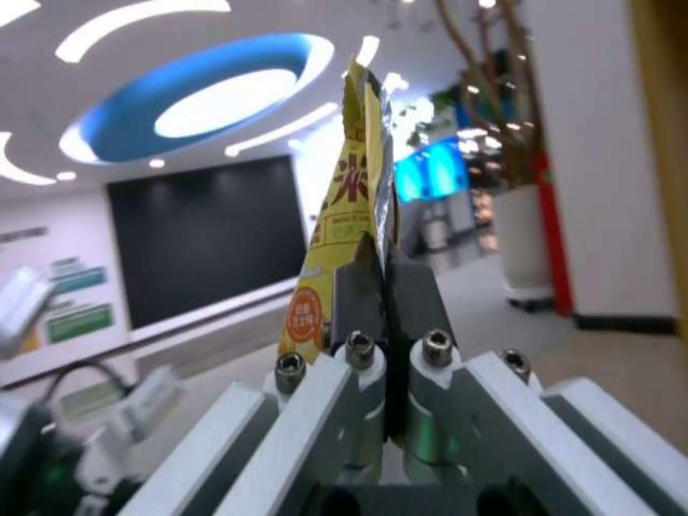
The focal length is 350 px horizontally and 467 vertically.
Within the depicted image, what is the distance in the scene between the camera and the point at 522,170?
5.698 feet

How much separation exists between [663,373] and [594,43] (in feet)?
2.680

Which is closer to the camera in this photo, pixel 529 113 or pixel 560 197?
pixel 560 197

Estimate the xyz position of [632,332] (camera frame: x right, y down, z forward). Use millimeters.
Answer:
(902, 179, 1061)

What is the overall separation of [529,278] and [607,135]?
65.5 centimetres

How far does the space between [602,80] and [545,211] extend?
468 mm

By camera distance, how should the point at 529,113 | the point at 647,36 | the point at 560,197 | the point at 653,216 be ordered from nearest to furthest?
1. the point at 647,36
2. the point at 653,216
3. the point at 560,197
4. the point at 529,113

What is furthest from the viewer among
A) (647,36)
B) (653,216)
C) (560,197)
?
(560,197)

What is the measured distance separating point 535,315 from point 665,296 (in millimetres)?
456

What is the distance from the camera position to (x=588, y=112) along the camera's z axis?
118.7 centimetres

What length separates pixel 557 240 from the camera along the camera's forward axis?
1474mm

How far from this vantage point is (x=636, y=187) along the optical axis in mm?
1101

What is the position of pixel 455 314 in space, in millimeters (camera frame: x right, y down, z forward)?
(620, 244, 1914)

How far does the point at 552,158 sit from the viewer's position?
52.01 inches

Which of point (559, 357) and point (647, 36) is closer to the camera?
point (647, 36)

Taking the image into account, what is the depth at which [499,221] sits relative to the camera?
1.738 m

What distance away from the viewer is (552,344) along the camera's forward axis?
117.7 centimetres

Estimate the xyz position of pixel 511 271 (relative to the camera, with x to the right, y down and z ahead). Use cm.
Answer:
(85.1, 5.6, 174.2)

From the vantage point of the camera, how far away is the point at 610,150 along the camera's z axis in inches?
45.11

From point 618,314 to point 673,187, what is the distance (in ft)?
2.580

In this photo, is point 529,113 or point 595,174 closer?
point 595,174

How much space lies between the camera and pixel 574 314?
1.323 m

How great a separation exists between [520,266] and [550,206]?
11.56 inches
